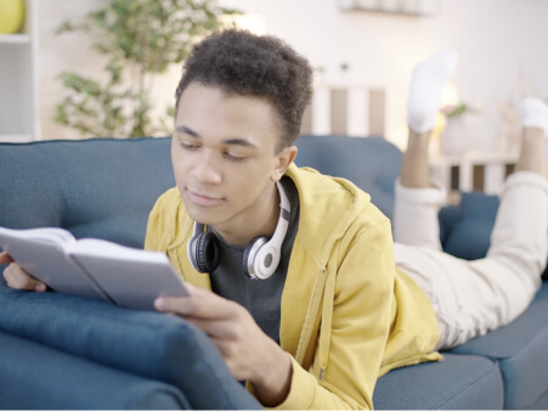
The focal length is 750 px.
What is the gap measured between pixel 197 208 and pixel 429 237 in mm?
1306

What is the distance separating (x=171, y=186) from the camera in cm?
171

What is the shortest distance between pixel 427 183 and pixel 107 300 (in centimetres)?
146

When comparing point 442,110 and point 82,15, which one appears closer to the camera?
point 82,15

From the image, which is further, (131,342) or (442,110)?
(442,110)

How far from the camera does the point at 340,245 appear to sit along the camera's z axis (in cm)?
119

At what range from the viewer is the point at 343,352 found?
113 cm

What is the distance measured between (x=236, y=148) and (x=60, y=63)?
2523 mm

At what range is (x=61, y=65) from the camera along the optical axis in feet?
10.9

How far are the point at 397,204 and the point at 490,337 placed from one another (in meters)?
0.55

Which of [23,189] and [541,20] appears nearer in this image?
[23,189]

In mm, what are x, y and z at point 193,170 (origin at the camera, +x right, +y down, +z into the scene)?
(-110, -47, 1028)

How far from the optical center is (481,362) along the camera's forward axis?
165 cm

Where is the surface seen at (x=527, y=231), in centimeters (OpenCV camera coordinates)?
(75, 8, 220)

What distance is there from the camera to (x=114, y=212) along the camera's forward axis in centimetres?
157

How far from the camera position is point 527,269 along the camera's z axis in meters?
2.17

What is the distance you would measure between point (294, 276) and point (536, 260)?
48.6 inches

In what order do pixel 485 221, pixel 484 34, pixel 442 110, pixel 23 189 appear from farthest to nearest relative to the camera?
1. pixel 484 34
2. pixel 442 110
3. pixel 485 221
4. pixel 23 189

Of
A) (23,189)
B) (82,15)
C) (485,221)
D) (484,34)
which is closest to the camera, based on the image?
(23,189)

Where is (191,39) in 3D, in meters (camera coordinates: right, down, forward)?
(-0.37, -0.74, 3.34)

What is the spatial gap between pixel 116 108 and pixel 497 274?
1.77 metres

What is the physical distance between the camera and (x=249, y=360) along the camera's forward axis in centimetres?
91

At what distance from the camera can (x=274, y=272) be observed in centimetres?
126
